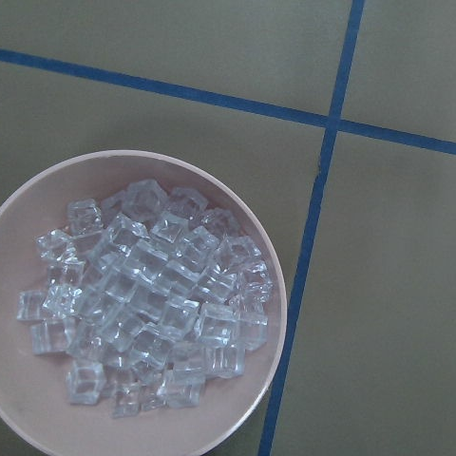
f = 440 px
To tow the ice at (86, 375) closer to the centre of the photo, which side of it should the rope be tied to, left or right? right
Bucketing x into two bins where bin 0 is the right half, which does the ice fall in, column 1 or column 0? column 1
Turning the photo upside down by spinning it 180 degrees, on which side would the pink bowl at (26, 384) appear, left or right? right
